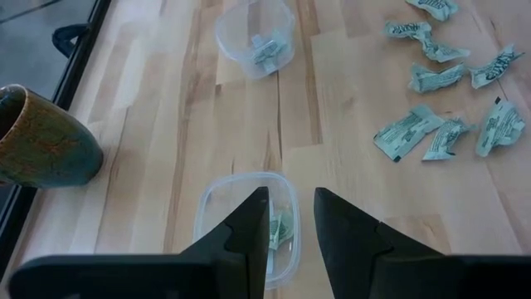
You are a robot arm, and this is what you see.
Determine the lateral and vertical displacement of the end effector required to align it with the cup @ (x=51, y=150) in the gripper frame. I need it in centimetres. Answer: 24.1 centimetres to the left / 3.9 centimetres down.
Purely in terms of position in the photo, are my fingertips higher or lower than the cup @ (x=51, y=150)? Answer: Lower.
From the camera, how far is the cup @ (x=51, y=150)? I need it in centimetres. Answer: About 28.2 centimetres.
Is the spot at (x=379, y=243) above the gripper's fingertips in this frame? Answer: No.
